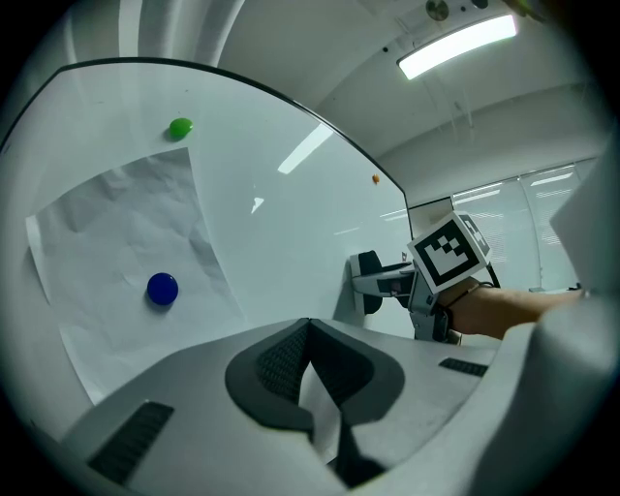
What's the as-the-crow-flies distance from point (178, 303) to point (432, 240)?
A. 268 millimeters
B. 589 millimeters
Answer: A
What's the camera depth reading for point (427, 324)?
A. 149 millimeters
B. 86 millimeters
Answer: A
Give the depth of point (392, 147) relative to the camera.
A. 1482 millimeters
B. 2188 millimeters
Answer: B
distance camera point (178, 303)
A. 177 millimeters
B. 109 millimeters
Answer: B
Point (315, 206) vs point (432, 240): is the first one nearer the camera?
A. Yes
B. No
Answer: B
